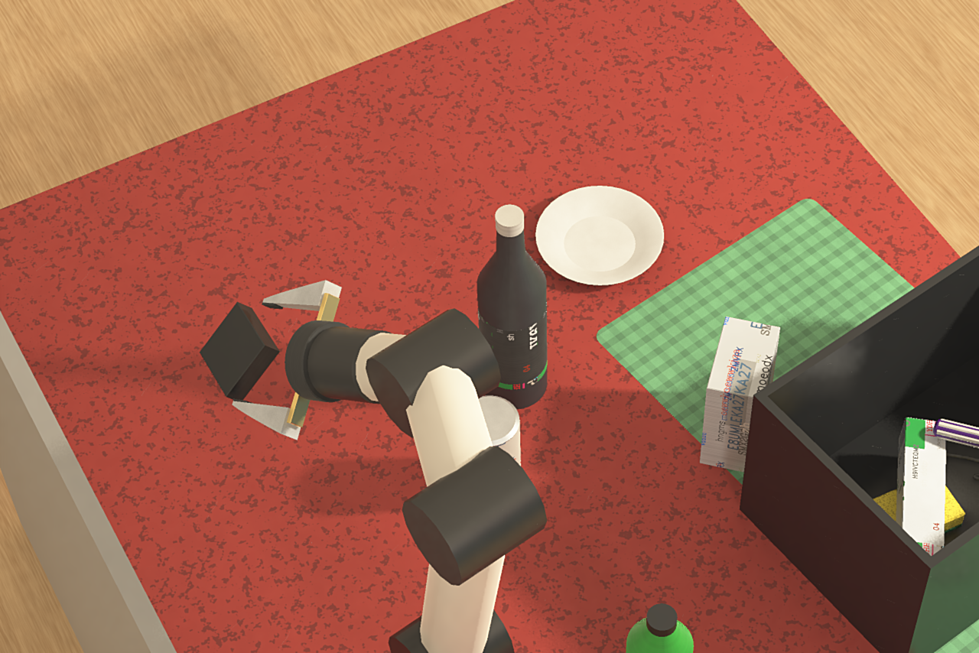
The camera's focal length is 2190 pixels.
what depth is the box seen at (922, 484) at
approximately 2.34 m

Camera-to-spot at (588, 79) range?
approximately 2.81 m

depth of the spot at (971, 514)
approximately 2.40 m

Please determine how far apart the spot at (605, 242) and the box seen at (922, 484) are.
approximately 0.52 m

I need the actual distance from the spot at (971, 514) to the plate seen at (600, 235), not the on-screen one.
approximately 0.56 m

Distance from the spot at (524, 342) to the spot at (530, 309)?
approximately 0.06 m

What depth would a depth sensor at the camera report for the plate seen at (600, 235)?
approximately 2.65 m

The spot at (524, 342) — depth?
approximately 2.40 m

